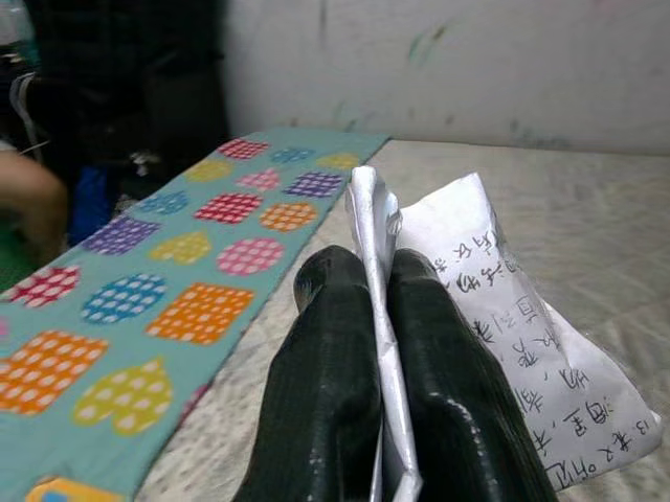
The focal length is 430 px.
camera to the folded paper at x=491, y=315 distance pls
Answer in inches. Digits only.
4.3
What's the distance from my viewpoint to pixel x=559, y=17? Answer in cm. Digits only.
106.9
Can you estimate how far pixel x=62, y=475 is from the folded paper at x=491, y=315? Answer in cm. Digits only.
54.0
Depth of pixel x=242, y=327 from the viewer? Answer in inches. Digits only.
25.7
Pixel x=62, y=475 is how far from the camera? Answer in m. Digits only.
0.465
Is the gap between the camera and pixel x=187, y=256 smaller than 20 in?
nope
